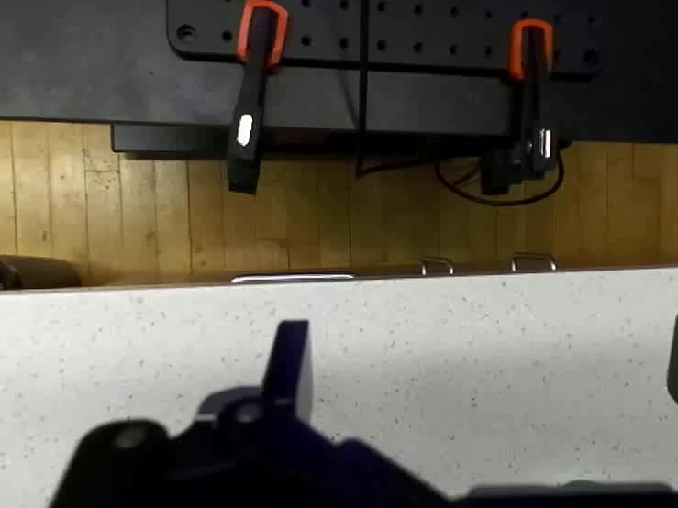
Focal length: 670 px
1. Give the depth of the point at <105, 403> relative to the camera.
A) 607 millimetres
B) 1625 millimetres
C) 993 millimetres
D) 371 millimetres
D)
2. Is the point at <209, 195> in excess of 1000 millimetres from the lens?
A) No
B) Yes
B)
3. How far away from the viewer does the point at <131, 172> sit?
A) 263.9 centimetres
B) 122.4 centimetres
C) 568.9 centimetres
B)
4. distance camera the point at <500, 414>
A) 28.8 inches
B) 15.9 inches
B)
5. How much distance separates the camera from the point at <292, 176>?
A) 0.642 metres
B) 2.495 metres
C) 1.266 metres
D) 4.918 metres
C)
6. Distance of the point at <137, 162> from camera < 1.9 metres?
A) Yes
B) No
A)
